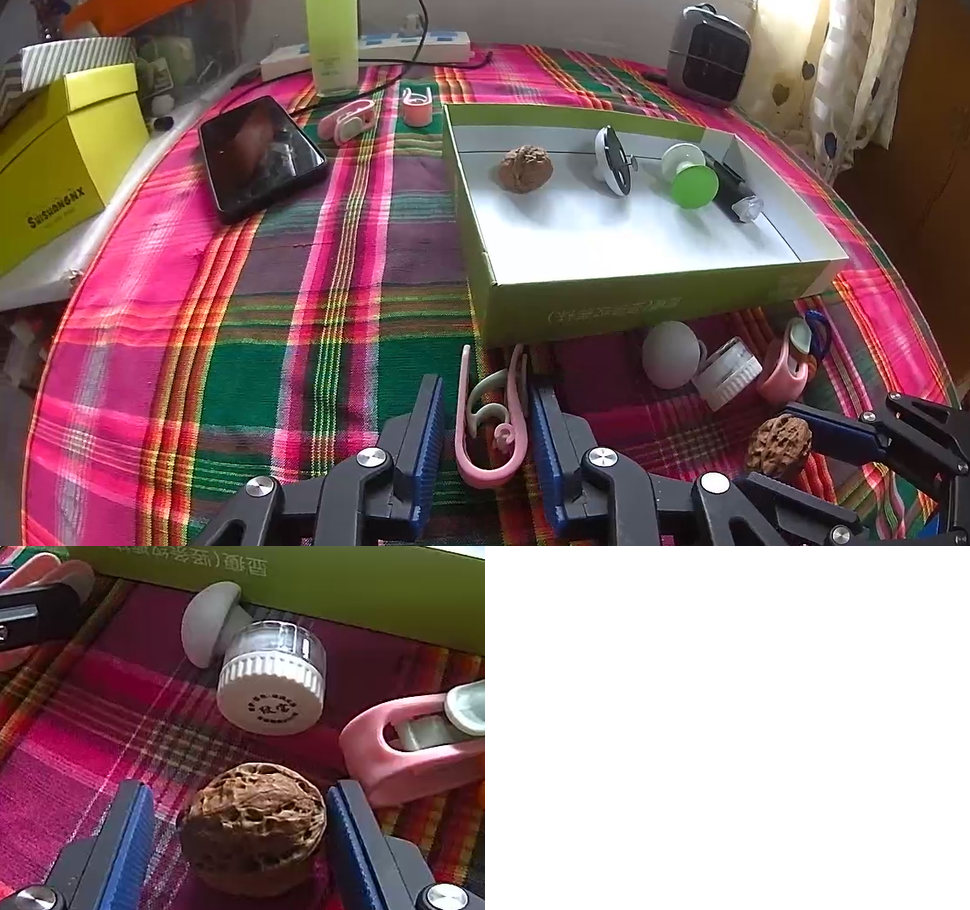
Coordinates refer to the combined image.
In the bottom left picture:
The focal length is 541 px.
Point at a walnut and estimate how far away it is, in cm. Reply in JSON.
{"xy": [253, 838], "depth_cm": 10.1}
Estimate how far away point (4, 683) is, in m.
0.170
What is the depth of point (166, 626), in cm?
17.6
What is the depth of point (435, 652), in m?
0.153
